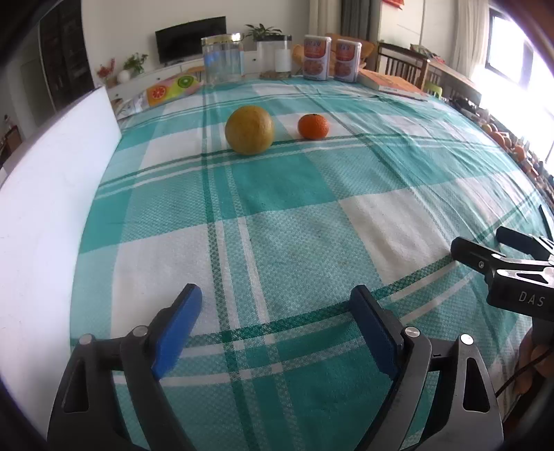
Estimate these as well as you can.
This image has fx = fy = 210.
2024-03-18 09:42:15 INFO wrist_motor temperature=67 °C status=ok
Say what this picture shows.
A black gripper is held over a table with a green-and-white checked cloth, with two round orange-colored fruits lying toward the far side.

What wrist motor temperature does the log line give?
The log line gives a wrist motor temperature of 67 °C.

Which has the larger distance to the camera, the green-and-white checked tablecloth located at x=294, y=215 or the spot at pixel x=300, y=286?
green-and-white checked tablecloth located at x=294, y=215

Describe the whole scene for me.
A table covered with a green-and-white checked cloth fills most of the view, with black gripper fingers reaching in from the bottom edge. Two round fruits, one yellowish-orange and one deeper orange, sit on the cloth, with clear containers and two patterned cans behind them. A white surface stands along the left side, and the room beyond has a dark screen, a plant and wooden chairs.

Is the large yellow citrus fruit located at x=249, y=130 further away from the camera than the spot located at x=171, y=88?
No

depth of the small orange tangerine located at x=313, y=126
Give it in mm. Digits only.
209

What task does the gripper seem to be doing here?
It seems to be getting ready to pick up one of the round fruits on the table.

